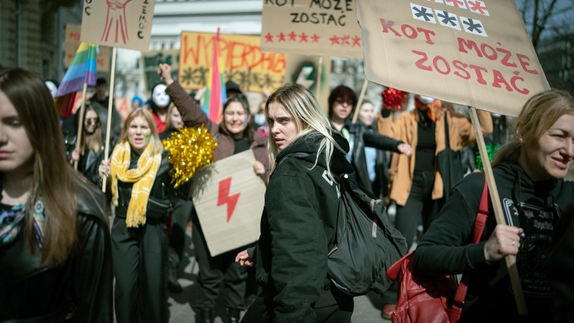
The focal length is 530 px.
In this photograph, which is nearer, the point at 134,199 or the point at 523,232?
the point at 523,232

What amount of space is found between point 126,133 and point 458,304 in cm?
323

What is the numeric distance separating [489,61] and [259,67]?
867 centimetres

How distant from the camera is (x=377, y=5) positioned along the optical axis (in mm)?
2301

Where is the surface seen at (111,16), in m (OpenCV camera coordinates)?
(-1.59, -1.32, 4.77)

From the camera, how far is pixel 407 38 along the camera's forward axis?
7.43 feet

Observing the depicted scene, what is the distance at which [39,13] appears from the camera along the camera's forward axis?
23438 mm

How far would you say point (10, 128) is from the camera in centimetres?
175

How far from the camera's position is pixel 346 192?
2666 mm

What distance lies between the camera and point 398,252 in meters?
2.60

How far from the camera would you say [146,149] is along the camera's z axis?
432 centimetres

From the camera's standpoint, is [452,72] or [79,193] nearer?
[79,193]

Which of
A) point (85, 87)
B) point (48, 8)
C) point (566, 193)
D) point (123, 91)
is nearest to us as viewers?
point (566, 193)

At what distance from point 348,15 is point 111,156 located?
3.08 m

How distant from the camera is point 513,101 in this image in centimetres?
232

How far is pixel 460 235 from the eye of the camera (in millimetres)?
2133

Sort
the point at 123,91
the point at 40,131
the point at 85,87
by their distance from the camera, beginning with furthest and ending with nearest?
the point at 123,91, the point at 85,87, the point at 40,131

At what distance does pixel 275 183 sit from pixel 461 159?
4321 millimetres

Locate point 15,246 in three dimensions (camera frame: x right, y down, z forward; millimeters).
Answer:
(-896, 280, 1730)

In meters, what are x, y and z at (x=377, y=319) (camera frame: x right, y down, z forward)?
(0.85, 1.48, 4.95)

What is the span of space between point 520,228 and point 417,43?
2.86 ft

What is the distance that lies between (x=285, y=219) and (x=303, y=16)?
13.2 feet

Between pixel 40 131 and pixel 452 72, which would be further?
pixel 452 72
